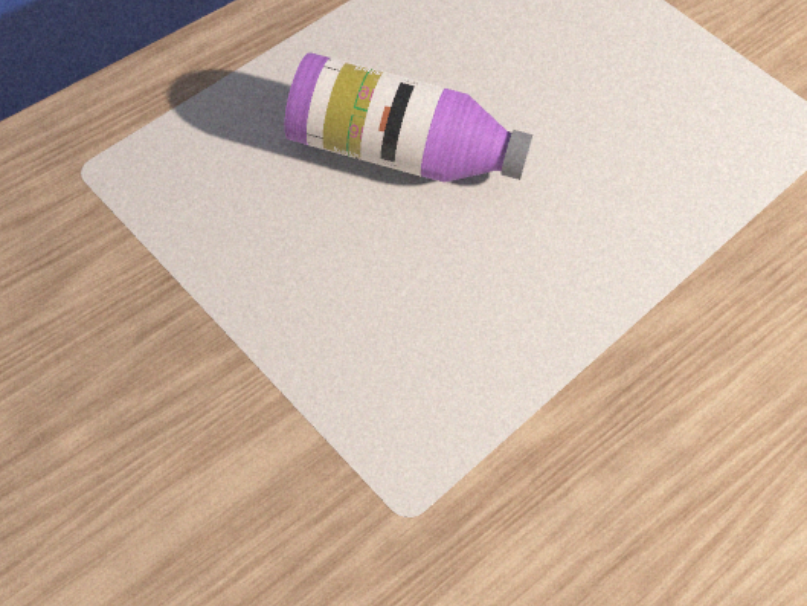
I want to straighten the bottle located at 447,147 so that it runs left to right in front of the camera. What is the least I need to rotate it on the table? 17 degrees
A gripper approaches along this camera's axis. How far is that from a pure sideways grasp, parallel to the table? 60 degrees
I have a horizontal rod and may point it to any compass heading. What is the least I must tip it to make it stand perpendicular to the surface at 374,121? 45 degrees
